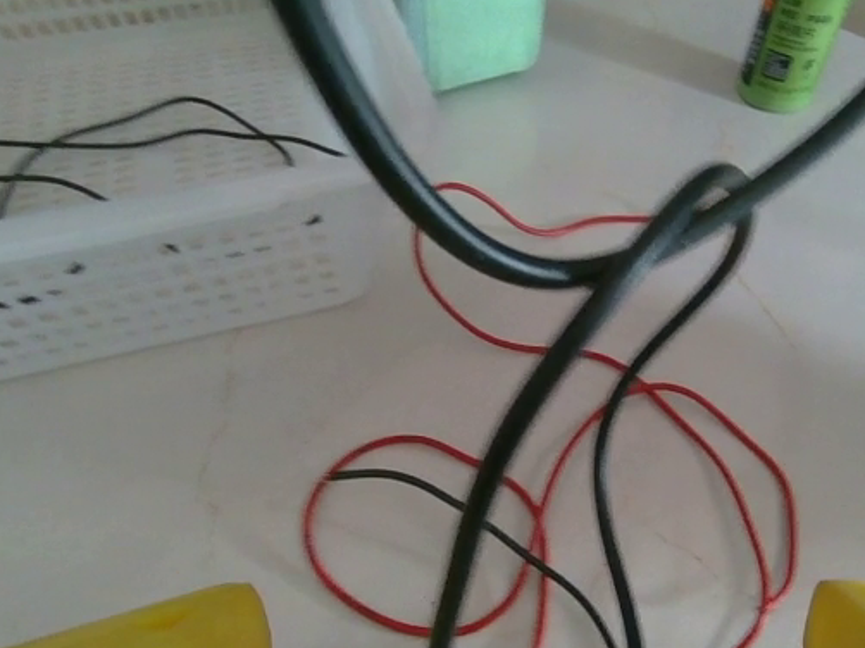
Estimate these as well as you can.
Suppose the arm on whichever side of the frame is closer handles the white basket seen at 47,297. Is that the right-side arm?
Answer:
no
If I poke the white basket seen at 47,297 on its right side, will it slide toward the centre of the photo?
Answer:
no
